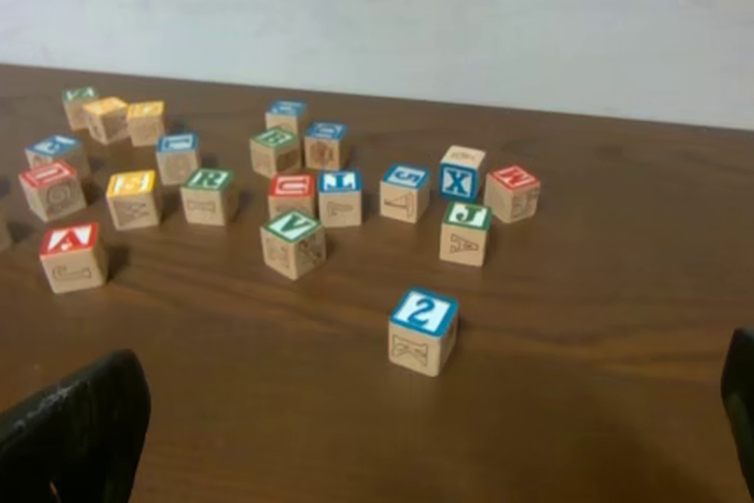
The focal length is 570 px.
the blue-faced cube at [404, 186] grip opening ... 4 cm
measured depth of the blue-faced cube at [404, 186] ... 41 cm
